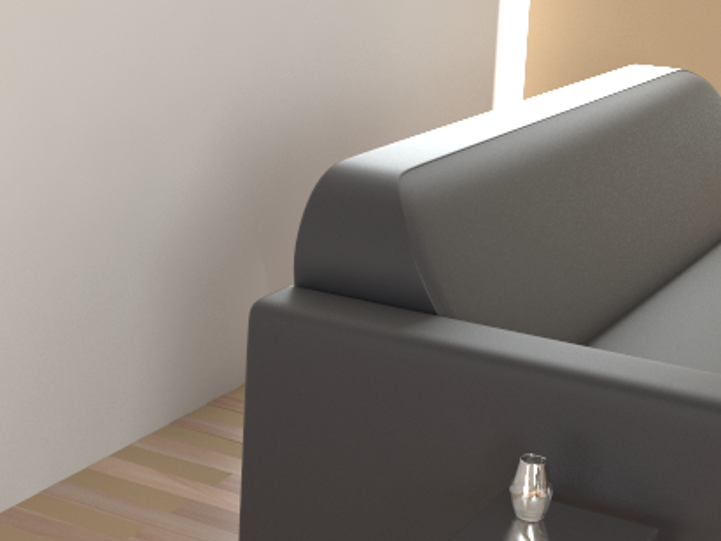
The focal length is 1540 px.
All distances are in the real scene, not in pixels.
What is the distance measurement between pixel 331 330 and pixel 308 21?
1766 mm

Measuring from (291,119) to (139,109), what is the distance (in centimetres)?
74

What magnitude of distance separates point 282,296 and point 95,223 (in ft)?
2.92

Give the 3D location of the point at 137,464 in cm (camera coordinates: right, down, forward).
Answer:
(-51, 44, 356)

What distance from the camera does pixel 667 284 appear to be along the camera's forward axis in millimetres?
3529

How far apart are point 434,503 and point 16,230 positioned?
1.12 m

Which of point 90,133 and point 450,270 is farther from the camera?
point 90,133

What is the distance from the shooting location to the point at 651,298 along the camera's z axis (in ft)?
11.2

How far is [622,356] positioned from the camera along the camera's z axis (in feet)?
8.04

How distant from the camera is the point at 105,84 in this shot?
3326 millimetres

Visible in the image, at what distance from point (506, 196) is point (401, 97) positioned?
1826 mm

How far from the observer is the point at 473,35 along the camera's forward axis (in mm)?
5173

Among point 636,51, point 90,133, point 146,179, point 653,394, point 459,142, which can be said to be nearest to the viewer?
point 653,394

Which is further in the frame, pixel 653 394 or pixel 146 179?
pixel 146 179

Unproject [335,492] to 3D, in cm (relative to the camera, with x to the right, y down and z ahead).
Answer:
(-5, 36, 259)

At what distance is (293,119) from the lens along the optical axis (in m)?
4.13

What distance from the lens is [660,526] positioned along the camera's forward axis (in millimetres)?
2345

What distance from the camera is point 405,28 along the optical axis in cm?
468

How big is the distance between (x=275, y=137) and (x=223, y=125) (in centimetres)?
28

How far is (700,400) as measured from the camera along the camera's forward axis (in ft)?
7.53

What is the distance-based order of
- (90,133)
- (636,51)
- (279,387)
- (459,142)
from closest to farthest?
(279,387) → (459,142) → (90,133) → (636,51)

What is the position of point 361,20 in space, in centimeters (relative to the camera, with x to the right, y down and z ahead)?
(0, -72, 440)

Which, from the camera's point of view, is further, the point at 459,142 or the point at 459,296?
the point at 459,142
